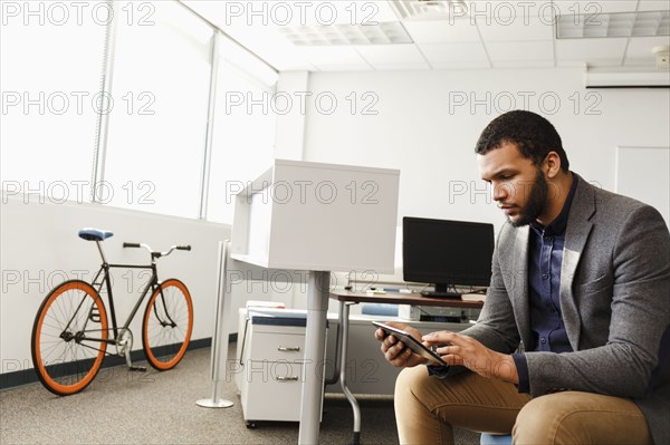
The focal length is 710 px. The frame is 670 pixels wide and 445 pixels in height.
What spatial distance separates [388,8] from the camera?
4.99 metres

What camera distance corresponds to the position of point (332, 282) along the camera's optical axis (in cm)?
359

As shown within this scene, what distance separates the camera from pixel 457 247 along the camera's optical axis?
3.21 metres

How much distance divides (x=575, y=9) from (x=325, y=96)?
106 inches

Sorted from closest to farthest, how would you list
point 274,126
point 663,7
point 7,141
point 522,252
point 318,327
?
point 522,252 → point 318,327 → point 7,141 → point 663,7 → point 274,126

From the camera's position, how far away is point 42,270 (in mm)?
3770

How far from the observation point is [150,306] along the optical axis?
4465mm

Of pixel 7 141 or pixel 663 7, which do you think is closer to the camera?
pixel 7 141

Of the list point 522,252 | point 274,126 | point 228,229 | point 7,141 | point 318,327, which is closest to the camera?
point 522,252

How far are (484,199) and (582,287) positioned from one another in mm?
5013

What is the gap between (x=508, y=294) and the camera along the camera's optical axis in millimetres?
1623

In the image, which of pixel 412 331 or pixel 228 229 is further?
pixel 228 229

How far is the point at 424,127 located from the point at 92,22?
128 inches

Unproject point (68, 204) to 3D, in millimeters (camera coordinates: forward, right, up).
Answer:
(3955, -1493, 100)

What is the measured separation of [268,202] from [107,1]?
9.06 ft

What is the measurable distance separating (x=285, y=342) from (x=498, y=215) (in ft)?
11.2

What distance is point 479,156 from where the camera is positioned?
1.52 metres

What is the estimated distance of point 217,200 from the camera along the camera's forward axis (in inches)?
233

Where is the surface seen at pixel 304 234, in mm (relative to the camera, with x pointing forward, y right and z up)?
(2127, -93, -37)

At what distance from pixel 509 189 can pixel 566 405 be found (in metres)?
0.46

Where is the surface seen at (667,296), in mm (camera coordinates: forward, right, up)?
(1282, 604, -134)

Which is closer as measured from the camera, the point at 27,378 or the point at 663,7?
the point at 27,378

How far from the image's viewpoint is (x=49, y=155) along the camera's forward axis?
3.96 m
